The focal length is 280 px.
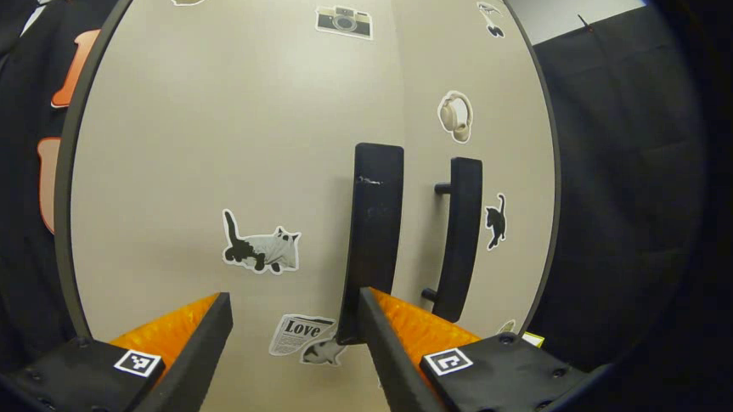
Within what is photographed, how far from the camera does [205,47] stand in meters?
0.142

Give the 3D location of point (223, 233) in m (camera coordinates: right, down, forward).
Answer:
(-0.090, 0.022, 0.157)

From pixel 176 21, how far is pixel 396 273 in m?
0.294

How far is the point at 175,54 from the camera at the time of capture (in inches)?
5.24

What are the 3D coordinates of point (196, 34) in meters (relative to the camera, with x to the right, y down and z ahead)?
(-0.122, -0.149, 0.138)

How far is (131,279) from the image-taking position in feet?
0.435

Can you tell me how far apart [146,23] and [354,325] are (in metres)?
0.308

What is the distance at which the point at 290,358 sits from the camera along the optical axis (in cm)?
18.5

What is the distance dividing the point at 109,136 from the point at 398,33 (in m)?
0.263

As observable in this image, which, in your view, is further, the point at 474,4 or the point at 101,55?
the point at 474,4

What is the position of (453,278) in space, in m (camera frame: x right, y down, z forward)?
(0.063, 0.058, 0.180)

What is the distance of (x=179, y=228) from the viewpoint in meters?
0.145

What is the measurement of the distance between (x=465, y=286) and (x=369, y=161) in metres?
0.126

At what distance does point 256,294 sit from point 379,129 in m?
0.160

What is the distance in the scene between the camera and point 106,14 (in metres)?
0.095

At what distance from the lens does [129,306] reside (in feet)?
0.433

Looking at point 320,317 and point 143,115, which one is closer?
point 143,115

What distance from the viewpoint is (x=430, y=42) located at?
0.712 feet

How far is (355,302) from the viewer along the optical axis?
154 millimetres

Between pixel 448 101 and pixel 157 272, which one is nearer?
pixel 157 272

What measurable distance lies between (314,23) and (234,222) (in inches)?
7.48
